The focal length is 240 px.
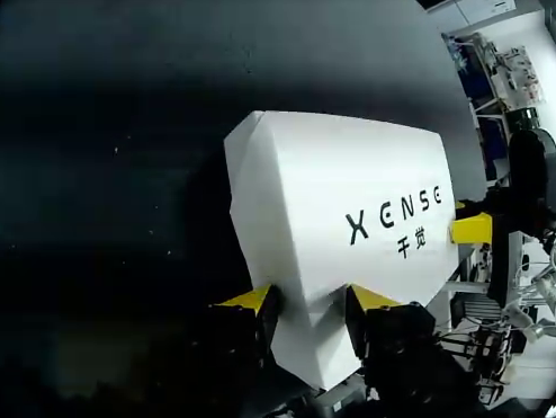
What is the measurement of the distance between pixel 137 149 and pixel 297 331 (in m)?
0.119

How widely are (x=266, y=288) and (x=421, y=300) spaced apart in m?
0.123

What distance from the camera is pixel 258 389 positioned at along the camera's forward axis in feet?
0.389

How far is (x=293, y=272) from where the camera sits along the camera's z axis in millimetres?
100

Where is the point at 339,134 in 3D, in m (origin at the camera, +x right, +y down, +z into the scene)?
(0.031, -0.038, 0.115)

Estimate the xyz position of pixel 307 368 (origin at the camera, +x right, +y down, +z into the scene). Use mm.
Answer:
(13, 86, 106)

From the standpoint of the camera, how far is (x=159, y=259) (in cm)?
10.4

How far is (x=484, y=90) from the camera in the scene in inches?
98.58

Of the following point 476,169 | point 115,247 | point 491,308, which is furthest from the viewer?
point 491,308

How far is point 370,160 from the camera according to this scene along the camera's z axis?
0.407 ft

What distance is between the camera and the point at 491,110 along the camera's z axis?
8.341 feet

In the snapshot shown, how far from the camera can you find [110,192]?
0.307ft

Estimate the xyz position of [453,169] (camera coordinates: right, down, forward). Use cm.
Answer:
(27.1, -6.1, 29.5)

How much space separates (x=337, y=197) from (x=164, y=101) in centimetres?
10.3

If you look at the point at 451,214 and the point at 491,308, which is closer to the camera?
the point at 451,214

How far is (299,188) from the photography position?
0.100 meters

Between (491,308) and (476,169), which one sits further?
(491,308)

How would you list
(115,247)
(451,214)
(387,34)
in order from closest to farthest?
(115,247) < (451,214) < (387,34)

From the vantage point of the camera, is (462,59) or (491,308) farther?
(462,59)

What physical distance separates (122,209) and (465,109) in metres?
0.663

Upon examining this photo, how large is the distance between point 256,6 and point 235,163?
0.466 ft

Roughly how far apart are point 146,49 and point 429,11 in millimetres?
4137

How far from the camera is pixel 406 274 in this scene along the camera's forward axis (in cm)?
13.6
